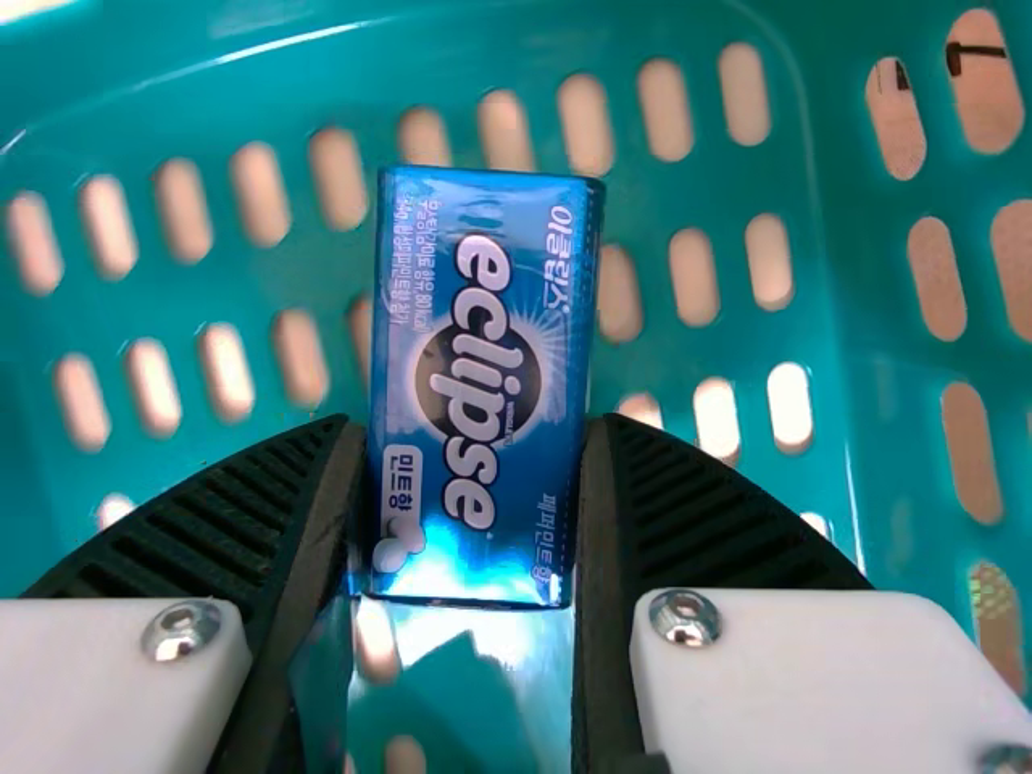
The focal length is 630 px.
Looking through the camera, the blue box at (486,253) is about 0.107 meters away.
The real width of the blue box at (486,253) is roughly 0.038 meters.
